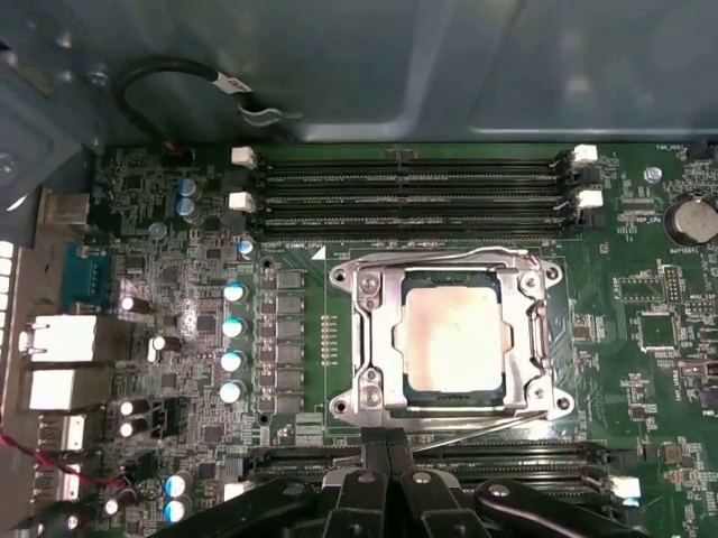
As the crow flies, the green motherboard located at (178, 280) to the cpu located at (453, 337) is 4.8 inches.
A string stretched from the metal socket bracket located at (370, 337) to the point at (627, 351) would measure 4.4 inches.
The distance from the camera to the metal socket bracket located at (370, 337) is 7.3 inches.
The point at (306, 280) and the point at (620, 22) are 5.7 inches apart.
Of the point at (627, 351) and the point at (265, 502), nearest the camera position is the point at (265, 502).
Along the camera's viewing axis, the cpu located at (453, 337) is 7.2 inches out.
